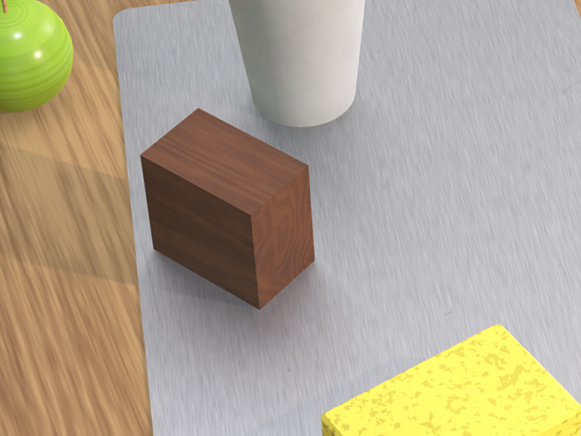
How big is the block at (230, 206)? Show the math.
True span: about 10.4 cm
Edges: (140, 155), (314, 255)
Apparent span = sqrt((314 - 140)^2 + (255 - 155)^2) = 201 px
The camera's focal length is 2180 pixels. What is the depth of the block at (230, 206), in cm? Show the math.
Distance from the camera = focal length * true span / apparent span = 2180 * 10.4 / 201 = 112.8 cm
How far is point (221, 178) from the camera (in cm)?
106.6
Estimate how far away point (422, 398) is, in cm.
99.6
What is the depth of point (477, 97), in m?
1.20
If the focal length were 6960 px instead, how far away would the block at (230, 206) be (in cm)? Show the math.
Distance from the camera = focal length * true span / apparent span = 6960 * 10.4 / 201 = 360.1 cm
